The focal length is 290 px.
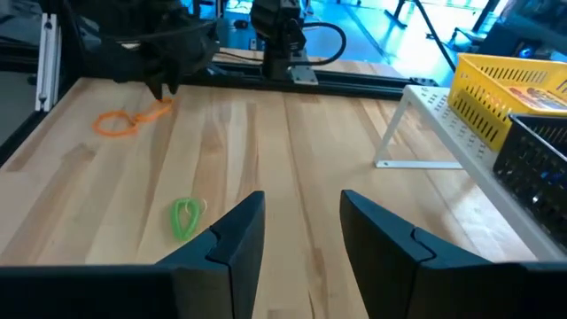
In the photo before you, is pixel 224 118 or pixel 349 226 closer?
pixel 349 226

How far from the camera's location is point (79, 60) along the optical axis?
1.641ft

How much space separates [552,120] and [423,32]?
13.324 ft

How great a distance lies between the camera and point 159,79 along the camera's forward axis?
0.403 m

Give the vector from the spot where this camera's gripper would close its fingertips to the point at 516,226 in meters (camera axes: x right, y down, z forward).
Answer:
(0.172, 0.035, 0.114)

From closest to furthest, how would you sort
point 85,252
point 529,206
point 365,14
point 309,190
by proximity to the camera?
point 529,206
point 85,252
point 309,190
point 365,14

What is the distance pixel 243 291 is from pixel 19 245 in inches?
13.22

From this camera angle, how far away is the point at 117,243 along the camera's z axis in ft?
0.989

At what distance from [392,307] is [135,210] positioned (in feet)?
1.079

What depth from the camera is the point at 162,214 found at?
1.097 ft

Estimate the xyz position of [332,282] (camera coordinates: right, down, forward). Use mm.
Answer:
(54, 131, 305)

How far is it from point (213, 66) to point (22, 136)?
0.315 meters

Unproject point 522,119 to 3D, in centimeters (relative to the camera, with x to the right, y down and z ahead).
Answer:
(19.5, -3.1, 23.2)

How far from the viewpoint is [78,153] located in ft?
1.260

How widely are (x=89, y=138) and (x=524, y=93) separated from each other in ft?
1.822

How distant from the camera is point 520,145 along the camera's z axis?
0.736 ft

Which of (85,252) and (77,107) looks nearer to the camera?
(85,252)

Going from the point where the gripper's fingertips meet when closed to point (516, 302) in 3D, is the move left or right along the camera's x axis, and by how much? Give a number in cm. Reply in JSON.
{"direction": "right", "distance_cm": 2.1}

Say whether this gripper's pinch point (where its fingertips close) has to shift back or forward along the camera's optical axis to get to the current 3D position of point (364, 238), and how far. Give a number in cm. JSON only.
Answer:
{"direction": "back", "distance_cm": 2.4}

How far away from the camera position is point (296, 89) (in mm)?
580

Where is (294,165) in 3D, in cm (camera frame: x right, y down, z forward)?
(1.9, 1.1, 42.8)

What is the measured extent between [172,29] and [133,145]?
0.170 meters

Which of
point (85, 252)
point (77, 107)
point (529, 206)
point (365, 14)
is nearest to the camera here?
point (529, 206)

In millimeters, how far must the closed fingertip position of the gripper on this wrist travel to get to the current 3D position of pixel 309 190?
288

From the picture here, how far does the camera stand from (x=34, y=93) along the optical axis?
18.27 inches

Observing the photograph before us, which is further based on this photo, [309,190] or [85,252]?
[309,190]

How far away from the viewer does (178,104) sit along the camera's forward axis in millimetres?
499
